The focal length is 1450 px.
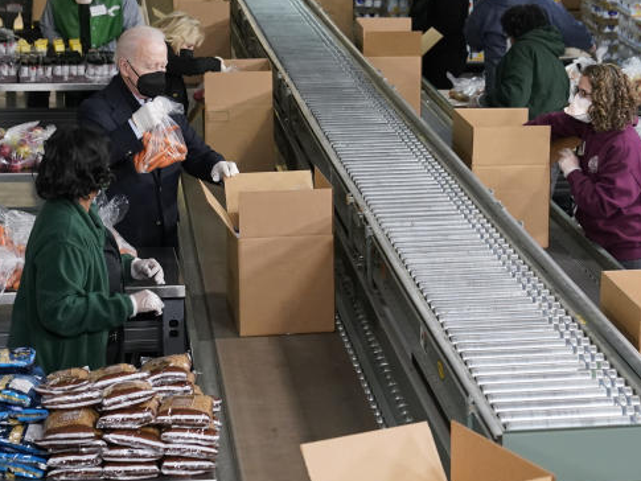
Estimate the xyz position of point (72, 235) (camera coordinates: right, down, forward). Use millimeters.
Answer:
(-663, -13, 3902)

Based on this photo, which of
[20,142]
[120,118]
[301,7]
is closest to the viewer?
[120,118]

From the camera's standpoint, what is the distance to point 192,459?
3336 millimetres

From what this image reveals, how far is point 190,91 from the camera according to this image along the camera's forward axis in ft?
22.3

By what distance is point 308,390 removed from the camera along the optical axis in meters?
3.90

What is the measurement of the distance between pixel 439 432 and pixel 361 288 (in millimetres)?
978

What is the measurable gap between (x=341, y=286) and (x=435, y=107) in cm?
239

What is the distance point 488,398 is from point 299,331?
4.70 feet

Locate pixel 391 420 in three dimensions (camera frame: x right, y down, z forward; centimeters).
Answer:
(18, 45, 360)

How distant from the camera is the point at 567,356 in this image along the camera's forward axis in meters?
3.13

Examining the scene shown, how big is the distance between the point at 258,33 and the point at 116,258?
2729mm

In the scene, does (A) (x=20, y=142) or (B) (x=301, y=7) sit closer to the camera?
(A) (x=20, y=142)

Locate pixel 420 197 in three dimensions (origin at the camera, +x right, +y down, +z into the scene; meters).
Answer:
(0.29, -0.13, 4.22)

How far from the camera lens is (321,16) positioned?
7306mm

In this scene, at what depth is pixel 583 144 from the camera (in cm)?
515

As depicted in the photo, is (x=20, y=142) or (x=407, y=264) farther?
(x=20, y=142)

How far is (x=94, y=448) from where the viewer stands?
333 centimetres

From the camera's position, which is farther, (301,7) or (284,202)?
(301,7)

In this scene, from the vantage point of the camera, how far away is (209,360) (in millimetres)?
4132

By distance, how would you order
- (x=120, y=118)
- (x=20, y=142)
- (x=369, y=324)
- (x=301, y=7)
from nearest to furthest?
(x=369, y=324) < (x=120, y=118) < (x=20, y=142) < (x=301, y=7)

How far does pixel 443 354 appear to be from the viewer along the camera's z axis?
10.3 ft

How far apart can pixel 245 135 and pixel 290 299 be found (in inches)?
63.7

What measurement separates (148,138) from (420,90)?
2223 millimetres
